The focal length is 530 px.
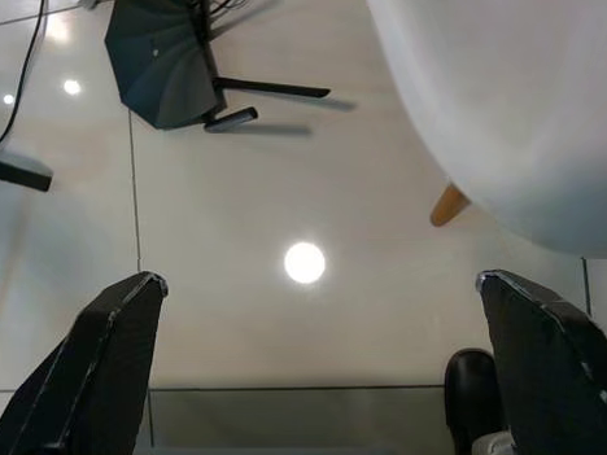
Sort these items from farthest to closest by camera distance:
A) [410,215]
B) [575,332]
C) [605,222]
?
[410,215] → [605,222] → [575,332]

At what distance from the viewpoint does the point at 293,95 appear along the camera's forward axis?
2.648 feet

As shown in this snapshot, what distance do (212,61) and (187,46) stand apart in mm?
43

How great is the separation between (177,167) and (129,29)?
22.9 centimetres

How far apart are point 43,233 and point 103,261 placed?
0.392 ft

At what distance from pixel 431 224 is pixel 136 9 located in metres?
0.559

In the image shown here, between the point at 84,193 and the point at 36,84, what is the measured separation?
0.210m

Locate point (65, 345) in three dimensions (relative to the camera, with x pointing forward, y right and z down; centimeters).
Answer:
(7.8, -3.6, 1.8)

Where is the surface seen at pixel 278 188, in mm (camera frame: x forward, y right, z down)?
(807, -40, -59)

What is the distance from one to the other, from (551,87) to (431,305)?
1.614ft

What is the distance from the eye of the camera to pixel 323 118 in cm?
79.2

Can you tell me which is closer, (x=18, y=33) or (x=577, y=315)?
(x=577, y=315)

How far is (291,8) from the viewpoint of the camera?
0.803 metres

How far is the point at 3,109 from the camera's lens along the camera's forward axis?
2.893 ft

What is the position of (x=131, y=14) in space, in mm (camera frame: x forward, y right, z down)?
(822, -270, -333)

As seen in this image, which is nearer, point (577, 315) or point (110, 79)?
point (577, 315)

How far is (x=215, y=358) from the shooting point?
0.829 meters

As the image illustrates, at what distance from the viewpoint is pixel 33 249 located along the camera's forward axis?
2.819ft

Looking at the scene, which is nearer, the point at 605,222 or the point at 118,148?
the point at 605,222

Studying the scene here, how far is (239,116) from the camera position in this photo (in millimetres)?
788

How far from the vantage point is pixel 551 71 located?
28.7 cm

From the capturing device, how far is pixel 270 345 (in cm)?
81.3

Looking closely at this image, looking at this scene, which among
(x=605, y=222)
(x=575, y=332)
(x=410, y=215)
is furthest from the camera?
(x=410, y=215)
